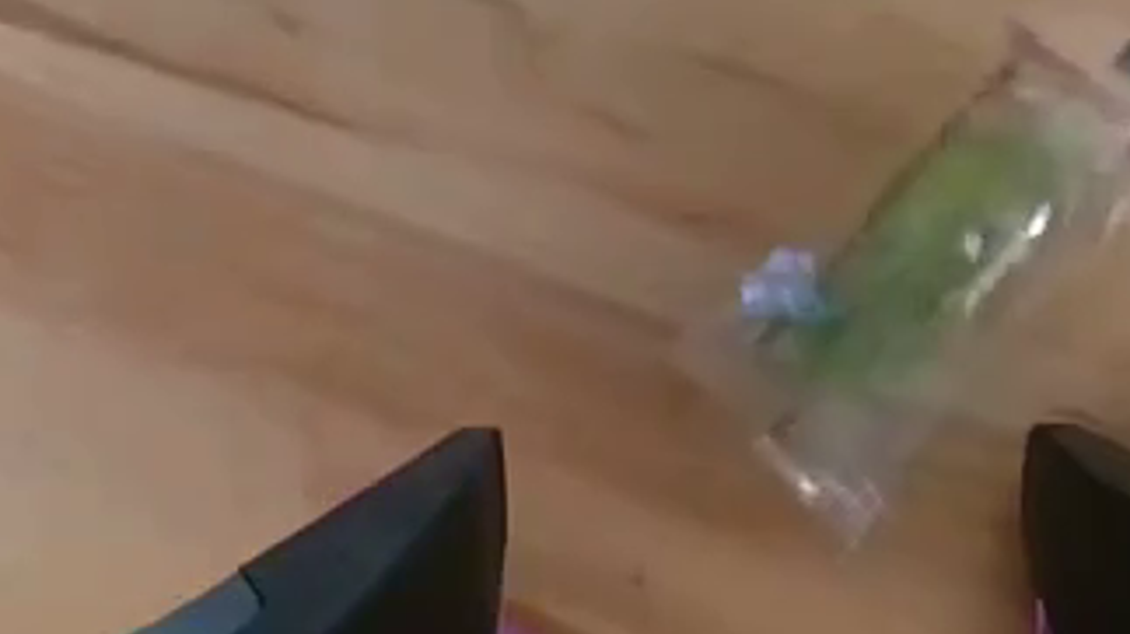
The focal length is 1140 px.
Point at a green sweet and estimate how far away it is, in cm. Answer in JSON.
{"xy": [942, 260], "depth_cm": 16.3}
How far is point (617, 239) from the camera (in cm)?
17.0
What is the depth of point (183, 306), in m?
0.18
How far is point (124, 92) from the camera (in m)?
0.18
